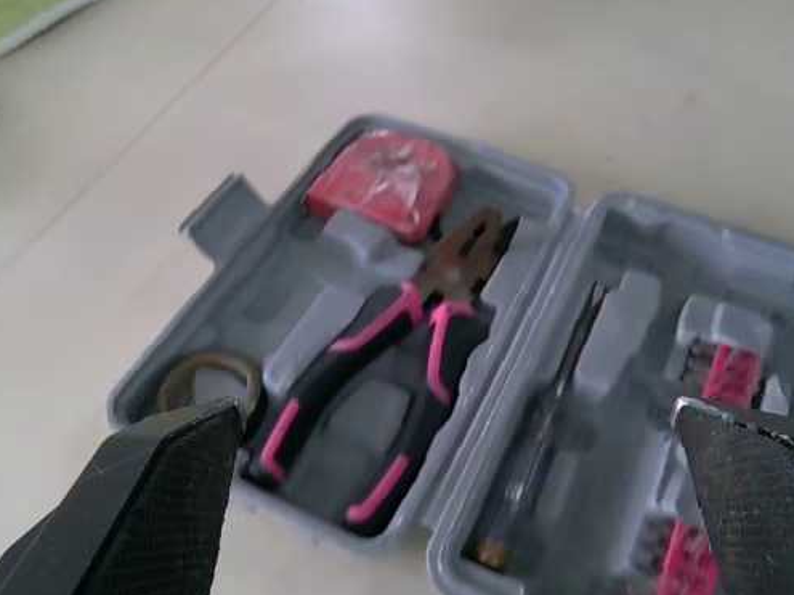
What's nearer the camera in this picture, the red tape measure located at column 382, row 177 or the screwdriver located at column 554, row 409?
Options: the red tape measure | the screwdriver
the screwdriver
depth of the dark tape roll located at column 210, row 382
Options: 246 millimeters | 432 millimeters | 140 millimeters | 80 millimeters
246 millimeters
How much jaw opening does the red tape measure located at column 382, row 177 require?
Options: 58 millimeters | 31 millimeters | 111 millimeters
58 millimeters
